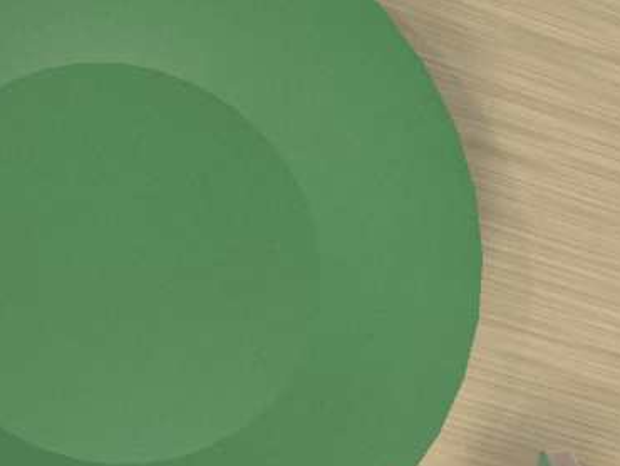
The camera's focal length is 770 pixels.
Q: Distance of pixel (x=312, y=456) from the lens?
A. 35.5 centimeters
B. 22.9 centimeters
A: B. 22.9 centimeters
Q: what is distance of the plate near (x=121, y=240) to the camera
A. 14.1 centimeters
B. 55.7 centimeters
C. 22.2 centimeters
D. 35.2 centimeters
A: C. 22.2 centimeters
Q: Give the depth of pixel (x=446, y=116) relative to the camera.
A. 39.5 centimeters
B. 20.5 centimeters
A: B. 20.5 centimeters
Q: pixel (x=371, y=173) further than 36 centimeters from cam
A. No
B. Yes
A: A. No
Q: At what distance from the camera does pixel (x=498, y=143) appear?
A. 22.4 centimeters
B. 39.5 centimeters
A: A. 22.4 centimeters
